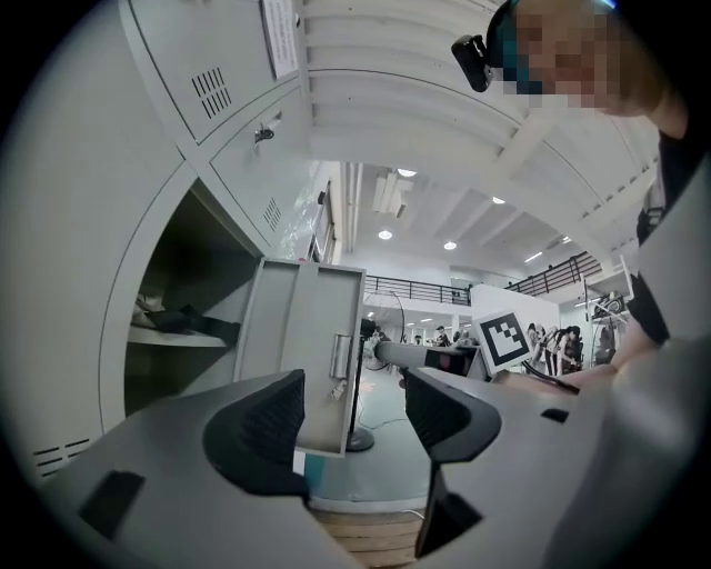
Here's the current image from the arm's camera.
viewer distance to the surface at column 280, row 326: 37.3cm
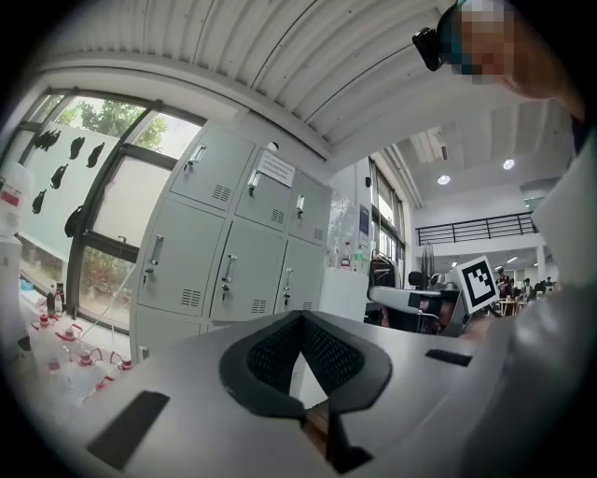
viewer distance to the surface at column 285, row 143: 129.5cm
